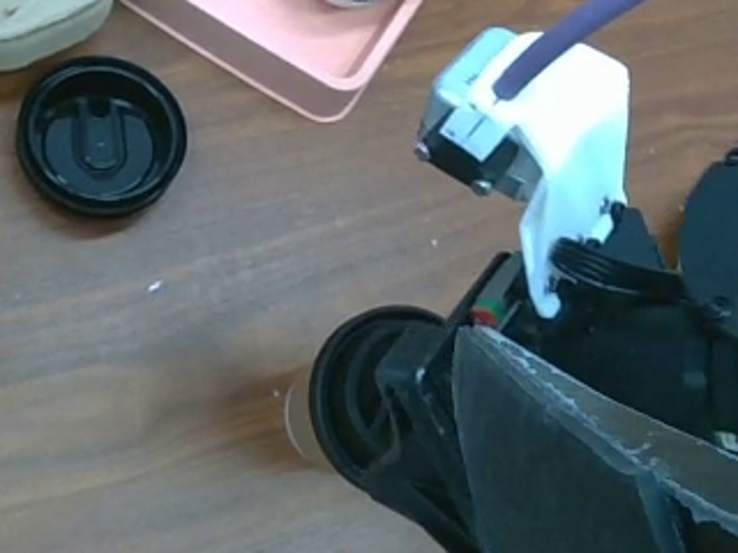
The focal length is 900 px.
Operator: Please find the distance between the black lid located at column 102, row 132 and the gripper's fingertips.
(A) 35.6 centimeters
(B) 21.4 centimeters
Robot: A
